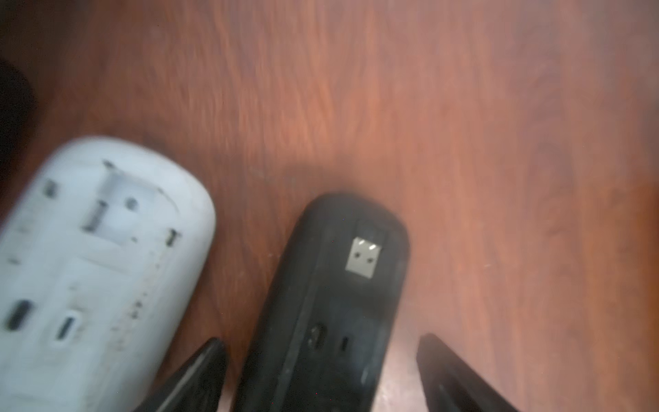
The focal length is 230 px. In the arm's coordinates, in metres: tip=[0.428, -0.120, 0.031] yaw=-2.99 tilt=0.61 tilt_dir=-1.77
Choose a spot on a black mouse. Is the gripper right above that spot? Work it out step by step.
Black mouse: pixel (339, 292)
Where the gripper would land: (325, 341)
Error right in the image ≈ 0.003 m
Error up in the image ≈ 0.020 m
Image right, in the arm's axes = (cos(yaw), sin(yaw)) = (cos(-2.99), sin(-2.99)) = (-0.989, -0.151)
Image up, in the arm's axes = (-sin(yaw), cos(yaw)) = (0.151, -0.989)
Move = error right × image right + error up × image up = 0.003 × (-0.989, -0.151) + 0.020 × (0.151, -0.989) = (0.000, -0.020) m
Goal = tip + move = (0.428, -0.120) + (0.000, -0.020) = (0.428, -0.140) m
Length of the move = √(0.000² + (-0.020)²) = 0.02000 m
Lined up (within 0.02 m)? 0.02000 ≥ 0.02, so no
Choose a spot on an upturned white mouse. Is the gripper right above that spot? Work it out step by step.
Upturned white mouse: pixel (96, 267)
Where the gripper would land: (325, 341)
Error right in the image ≈ -0.076 m
Error up in the image ≈ 0.032 m
Image right, in the arm's axes = (cos(yaw), sin(yaw)) = (cos(-2.99), sin(-2.99)) = (-0.989, -0.151)
Image up, in the arm's axes = (-sin(yaw), cos(yaw)) = (0.151, -0.989)
Move = error right × image right + error up × image up = -0.076 × (-0.989, -0.151) + 0.032 × (0.151, -0.989) = (0.080, -0.020) m
Goal = tip + move = (0.428, -0.120) + (0.080, -0.020) = (0.508, -0.140) m
Length of the move = √(0.080² + (-0.020)²) = 0.082 m
Lined up (within 0.02 m)? 0.082 ≥ 0.02, so no
